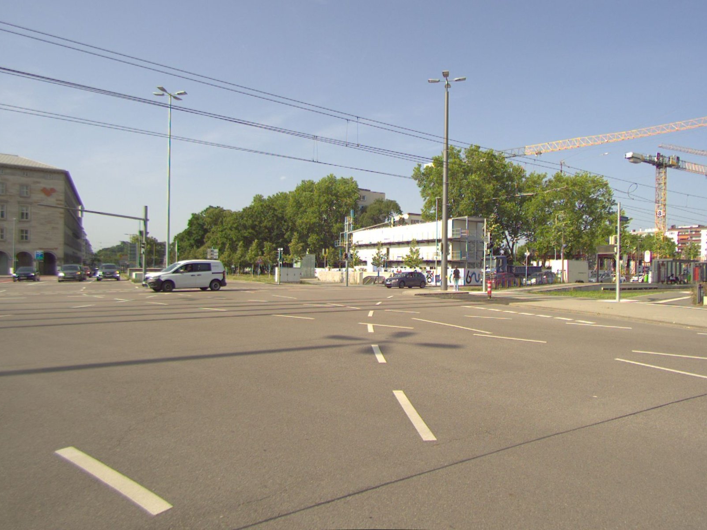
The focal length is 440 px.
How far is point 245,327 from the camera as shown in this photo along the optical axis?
387 inches

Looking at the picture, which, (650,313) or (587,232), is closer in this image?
(650,313)

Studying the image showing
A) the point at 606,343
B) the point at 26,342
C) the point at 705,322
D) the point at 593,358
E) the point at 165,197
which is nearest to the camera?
the point at 593,358

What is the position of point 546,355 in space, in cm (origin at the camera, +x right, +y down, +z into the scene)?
(337, 151, 735)

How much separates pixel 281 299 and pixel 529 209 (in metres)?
60.4

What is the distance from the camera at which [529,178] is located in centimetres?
7224

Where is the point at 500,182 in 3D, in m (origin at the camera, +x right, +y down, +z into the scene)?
(25.78, -13.91, 74.72)

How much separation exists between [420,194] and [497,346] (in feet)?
233

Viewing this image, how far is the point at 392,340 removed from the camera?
8514 mm

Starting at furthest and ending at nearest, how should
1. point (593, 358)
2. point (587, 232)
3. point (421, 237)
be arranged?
point (587, 232)
point (421, 237)
point (593, 358)

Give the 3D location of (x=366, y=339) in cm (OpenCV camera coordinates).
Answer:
(27, 141, 851)

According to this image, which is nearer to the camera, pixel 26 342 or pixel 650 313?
pixel 26 342

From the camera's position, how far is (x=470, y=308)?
1500 cm

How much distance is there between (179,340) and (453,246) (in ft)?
176

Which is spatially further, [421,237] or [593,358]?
[421,237]

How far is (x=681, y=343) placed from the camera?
8717 mm

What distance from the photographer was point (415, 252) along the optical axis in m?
59.1

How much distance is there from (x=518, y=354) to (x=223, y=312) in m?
8.21

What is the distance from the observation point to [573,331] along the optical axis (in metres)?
9.99

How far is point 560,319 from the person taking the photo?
1189cm

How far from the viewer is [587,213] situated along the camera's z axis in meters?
67.6

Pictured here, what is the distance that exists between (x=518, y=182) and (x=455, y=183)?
10.6 meters

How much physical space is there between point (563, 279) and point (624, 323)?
28.6m
